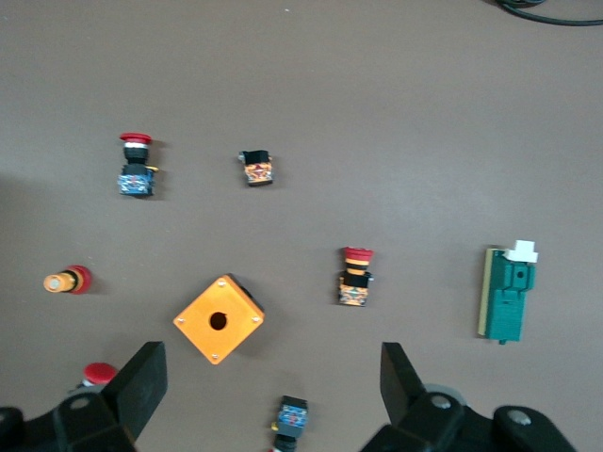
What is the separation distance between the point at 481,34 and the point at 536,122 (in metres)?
0.148

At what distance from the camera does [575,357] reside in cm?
51.3

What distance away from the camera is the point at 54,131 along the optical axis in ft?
1.585

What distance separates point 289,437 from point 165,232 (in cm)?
31.6

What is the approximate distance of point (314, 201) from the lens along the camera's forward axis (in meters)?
0.499

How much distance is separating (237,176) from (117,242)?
0.183 m

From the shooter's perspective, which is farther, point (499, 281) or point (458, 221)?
point (458, 221)

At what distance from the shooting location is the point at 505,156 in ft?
1.687

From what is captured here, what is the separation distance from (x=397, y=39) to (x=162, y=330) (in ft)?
1.688

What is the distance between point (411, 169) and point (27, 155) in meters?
0.517

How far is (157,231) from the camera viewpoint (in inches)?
19.19

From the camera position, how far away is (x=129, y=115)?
0.489m

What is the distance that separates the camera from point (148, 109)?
490 mm

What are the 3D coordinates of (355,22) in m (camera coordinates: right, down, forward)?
(0.072, -0.291, 0.506)

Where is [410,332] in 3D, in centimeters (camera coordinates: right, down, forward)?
(14.6, 14.1, 50.2)

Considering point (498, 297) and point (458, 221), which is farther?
point (458, 221)

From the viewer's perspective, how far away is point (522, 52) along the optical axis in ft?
1.699

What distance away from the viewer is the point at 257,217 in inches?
19.46

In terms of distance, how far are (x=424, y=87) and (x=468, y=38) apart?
0.319 ft

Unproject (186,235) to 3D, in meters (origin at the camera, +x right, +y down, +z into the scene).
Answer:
(-0.158, 0.007, 0.489)

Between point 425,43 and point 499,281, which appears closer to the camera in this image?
point 499,281
